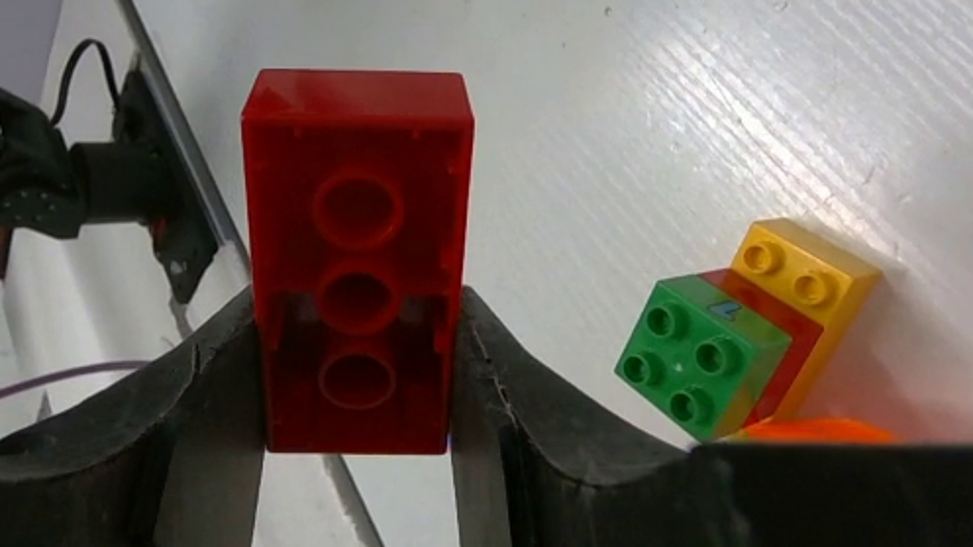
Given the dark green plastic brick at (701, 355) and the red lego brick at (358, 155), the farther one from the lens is the dark green plastic brick.
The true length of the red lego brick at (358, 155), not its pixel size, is 6 cm.
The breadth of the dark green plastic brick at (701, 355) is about 3 cm.
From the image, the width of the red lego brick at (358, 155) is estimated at 3 cm.
